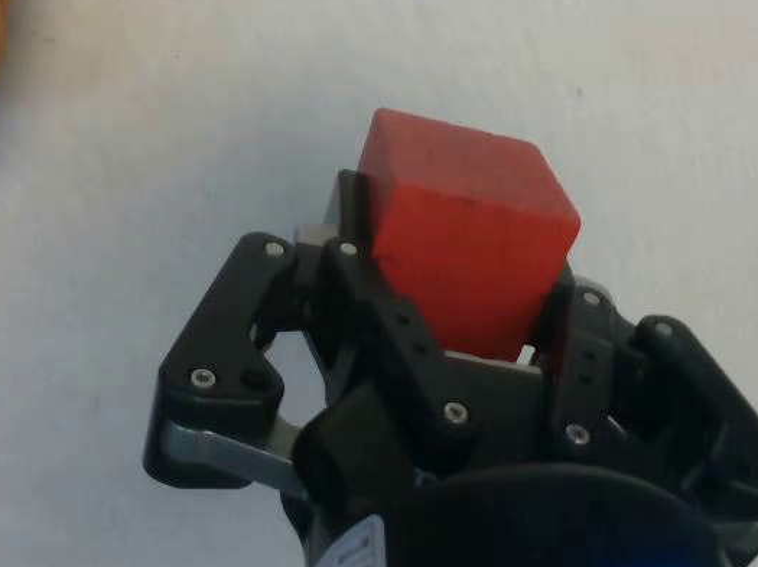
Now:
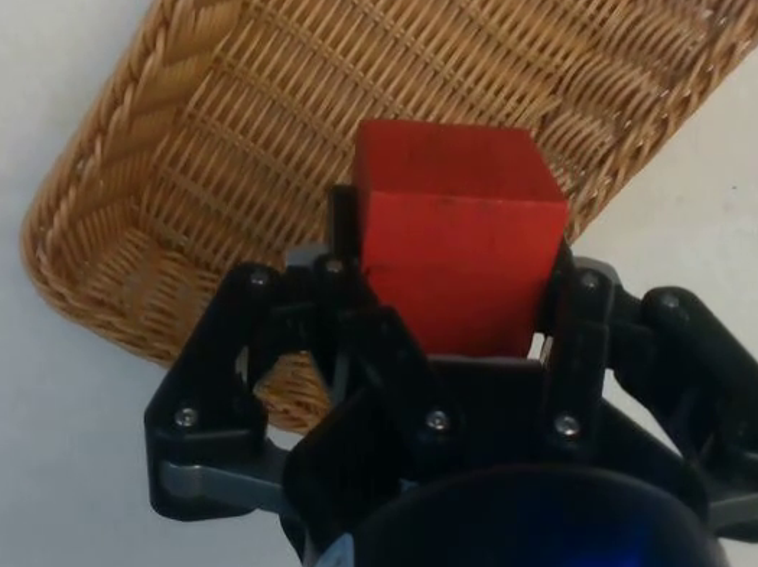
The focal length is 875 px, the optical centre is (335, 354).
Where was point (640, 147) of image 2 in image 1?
out of view
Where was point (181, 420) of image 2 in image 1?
moved
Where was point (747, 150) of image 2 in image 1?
out of view
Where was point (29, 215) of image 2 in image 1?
out of view
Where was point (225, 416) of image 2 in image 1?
moved
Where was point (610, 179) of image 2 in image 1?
out of view
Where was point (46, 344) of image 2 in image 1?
out of view
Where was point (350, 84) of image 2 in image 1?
out of view
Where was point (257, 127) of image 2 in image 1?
out of view
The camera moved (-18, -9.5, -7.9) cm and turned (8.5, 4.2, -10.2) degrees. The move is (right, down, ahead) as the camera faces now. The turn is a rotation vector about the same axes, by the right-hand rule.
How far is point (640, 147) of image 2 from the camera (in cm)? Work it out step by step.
In image 1: out of view, so can't triangulate
Estimated depth ≈ 34.7 cm
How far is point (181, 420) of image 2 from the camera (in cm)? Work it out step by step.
In image 1: it moved, so can't triangulate
Estimated depth ≈ 15.2 cm
